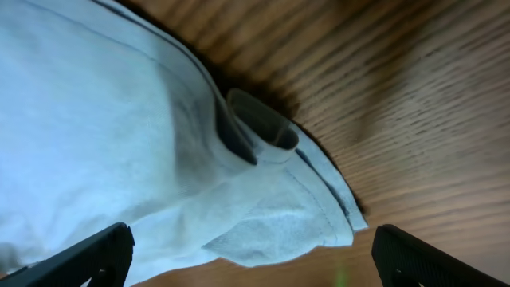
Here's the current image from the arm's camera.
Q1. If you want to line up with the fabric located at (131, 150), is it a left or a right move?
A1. For the fabric located at (131, 150), it's left.

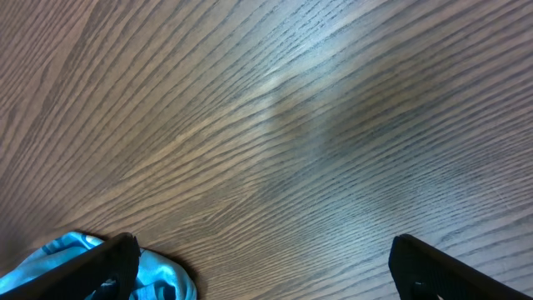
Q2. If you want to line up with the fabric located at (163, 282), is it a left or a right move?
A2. For the fabric located at (163, 282), it's left.

